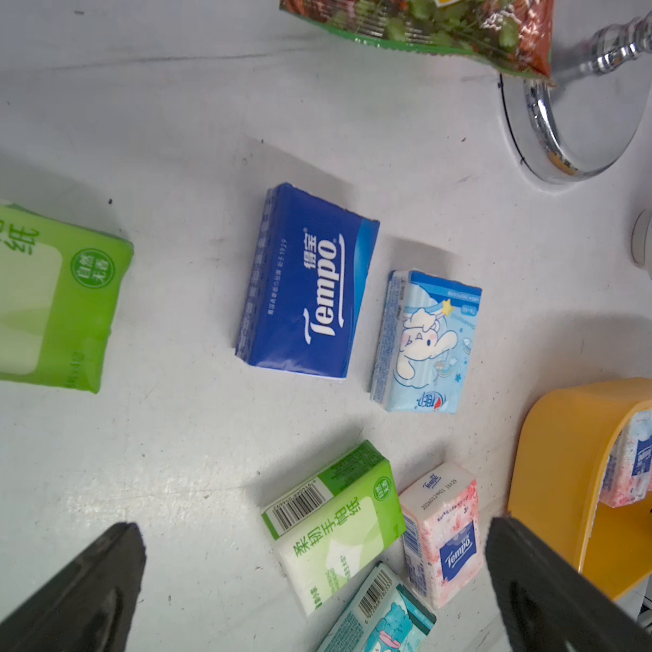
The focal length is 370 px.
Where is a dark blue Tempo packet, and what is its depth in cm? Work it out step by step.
Location: (317, 240)
Opposite edges: (252, 270), (362, 294)
Apparent size = sqrt((362 - 252)^2 + (294 - 270)^2) = 113 px
Physical size: about 5.2 cm
Depth = focal length * physical size / apparent size = 370 * 5.2 / 113 = 17.0 cm
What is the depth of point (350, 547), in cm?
19.5
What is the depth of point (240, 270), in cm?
17.2
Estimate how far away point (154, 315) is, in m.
0.16
